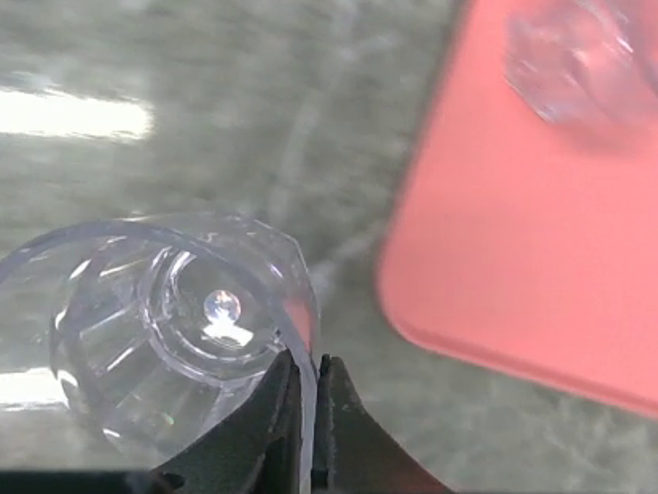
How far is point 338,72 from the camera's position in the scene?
10.54 inches

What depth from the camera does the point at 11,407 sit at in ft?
0.72

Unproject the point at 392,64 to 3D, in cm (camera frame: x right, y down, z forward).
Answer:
(2.7, -7.8, 27.4)

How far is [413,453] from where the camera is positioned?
296 millimetres

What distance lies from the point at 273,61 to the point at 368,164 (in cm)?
5.8

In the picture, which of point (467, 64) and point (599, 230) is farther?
point (599, 230)

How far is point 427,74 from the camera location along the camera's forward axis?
0.28 meters

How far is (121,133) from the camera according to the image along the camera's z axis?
247mm

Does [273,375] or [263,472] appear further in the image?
[273,375]

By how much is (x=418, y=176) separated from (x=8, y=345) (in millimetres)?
177

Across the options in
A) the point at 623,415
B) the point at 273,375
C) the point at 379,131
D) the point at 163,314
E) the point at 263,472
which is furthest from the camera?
the point at 623,415

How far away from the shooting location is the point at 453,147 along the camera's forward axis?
28.3 cm

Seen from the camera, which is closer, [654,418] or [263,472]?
[263,472]

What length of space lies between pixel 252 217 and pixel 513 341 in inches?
5.52

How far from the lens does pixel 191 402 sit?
8.42 inches

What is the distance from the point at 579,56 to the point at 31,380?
272 millimetres

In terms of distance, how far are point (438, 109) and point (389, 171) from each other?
3.5 cm

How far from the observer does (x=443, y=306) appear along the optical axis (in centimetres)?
28.9

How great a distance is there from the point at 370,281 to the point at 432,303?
0.104ft

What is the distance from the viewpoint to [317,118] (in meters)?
0.27

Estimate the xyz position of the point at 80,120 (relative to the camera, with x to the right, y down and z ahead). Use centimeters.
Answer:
(-9.5, -4.8, 24.3)

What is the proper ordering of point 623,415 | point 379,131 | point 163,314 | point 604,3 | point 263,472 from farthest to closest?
point 623,415
point 604,3
point 379,131
point 163,314
point 263,472

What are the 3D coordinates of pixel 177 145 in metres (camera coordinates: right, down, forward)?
(-0.060, -0.040, 0.253)
